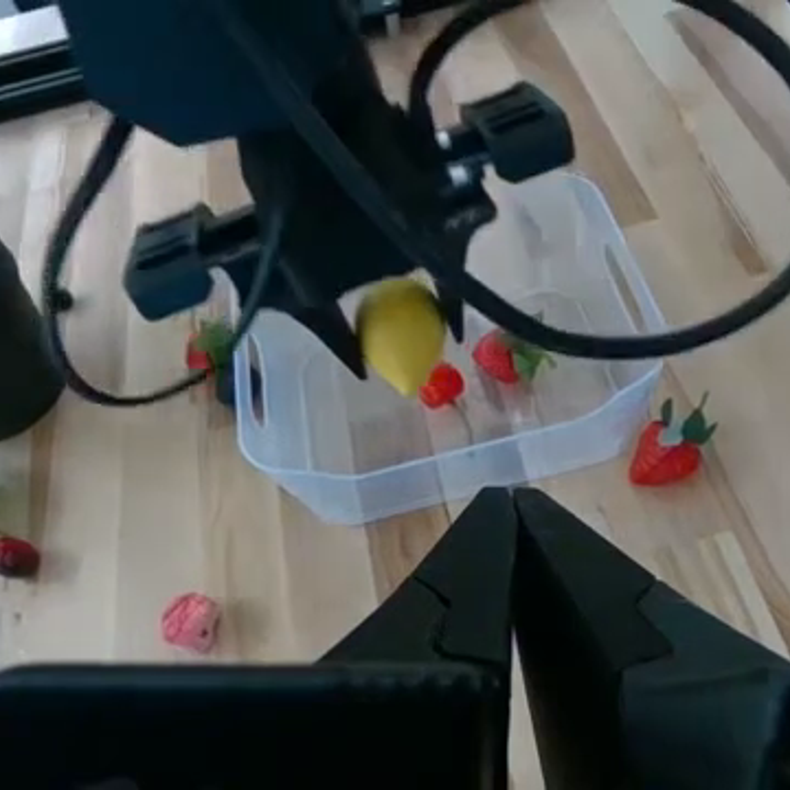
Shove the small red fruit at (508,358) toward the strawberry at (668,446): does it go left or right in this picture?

Right

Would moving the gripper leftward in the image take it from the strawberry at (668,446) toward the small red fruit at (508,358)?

Yes

